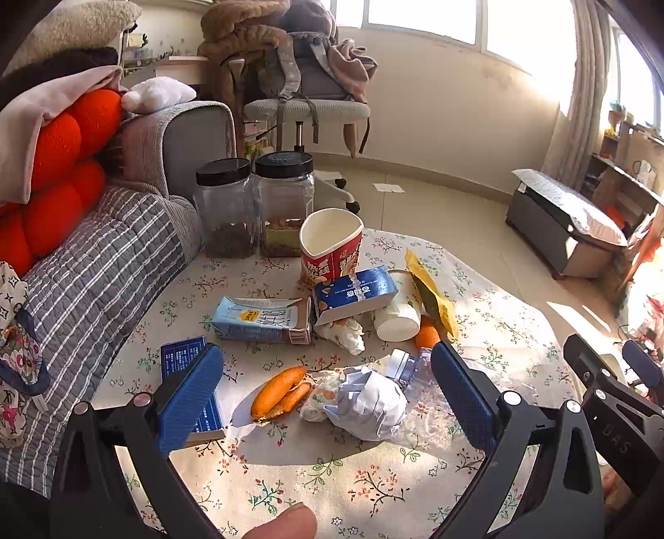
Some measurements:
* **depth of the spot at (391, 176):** 160.6 centimetres
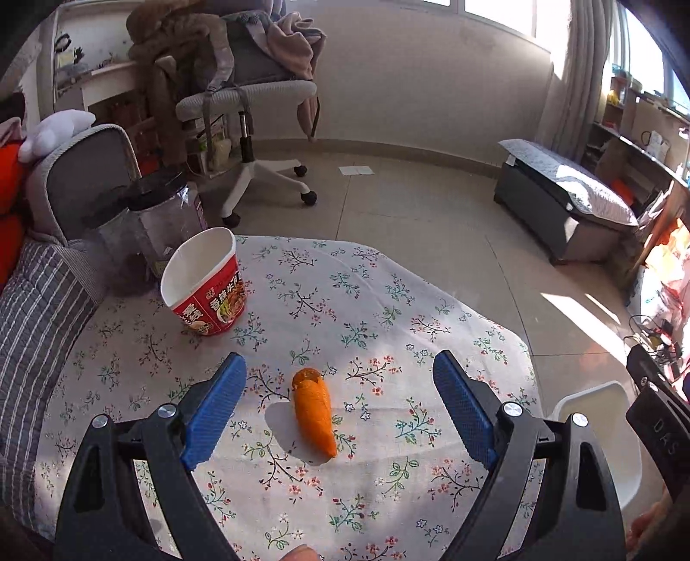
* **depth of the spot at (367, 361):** 27.9 centimetres
